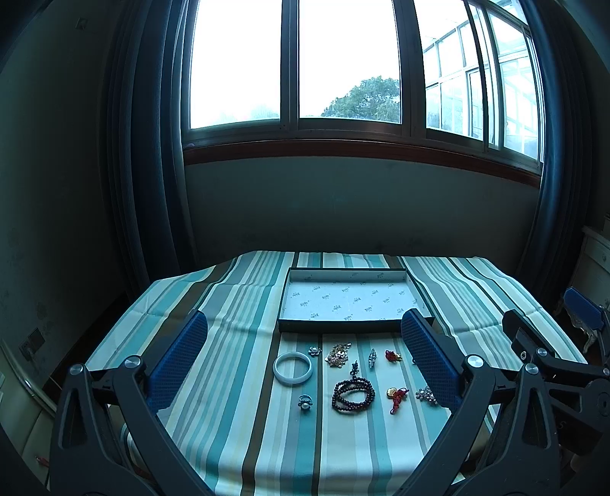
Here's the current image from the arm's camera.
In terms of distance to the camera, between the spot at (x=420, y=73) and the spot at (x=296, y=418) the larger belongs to the spot at (x=420, y=73).
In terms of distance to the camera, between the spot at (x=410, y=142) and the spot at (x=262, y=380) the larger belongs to the spot at (x=410, y=142).
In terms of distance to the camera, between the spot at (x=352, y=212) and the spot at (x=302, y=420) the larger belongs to the spot at (x=352, y=212).
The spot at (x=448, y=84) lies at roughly 83.2 cm from the camera.
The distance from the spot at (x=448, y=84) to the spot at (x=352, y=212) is 90.7 cm.
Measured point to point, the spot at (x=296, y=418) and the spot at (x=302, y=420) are 0.9 cm apart.
